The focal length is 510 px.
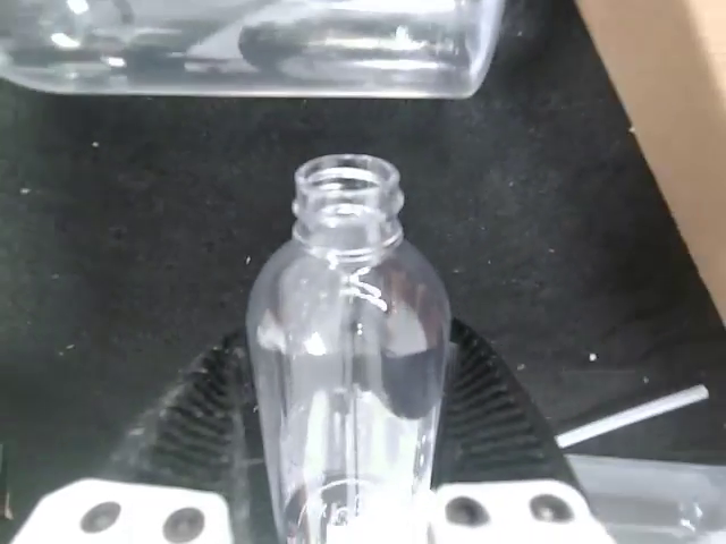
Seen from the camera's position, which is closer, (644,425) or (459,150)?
(459,150)

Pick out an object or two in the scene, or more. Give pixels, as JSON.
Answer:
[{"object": "clear bottle", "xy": [346, 285]}]

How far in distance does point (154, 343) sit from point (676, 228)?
15.5cm

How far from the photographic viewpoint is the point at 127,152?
5.29 inches

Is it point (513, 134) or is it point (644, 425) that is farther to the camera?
point (644, 425)

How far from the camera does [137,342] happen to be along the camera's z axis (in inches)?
6.56

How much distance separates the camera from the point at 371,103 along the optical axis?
0.124m

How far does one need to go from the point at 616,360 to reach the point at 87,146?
6.35 inches

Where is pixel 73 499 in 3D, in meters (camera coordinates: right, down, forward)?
(-0.041, 0.034, 0.074)

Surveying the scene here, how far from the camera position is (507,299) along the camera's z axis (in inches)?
5.86

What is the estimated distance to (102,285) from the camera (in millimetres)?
156

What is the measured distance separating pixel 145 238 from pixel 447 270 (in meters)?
0.086

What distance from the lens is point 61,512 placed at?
72 millimetres

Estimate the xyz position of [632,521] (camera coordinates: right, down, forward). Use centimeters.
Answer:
(8.8, 8.3, 16.6)

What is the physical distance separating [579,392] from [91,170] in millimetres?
157

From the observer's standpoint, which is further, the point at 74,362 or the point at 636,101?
the point at 74,362

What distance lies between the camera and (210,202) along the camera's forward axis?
0.140m

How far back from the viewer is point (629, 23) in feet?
0.289
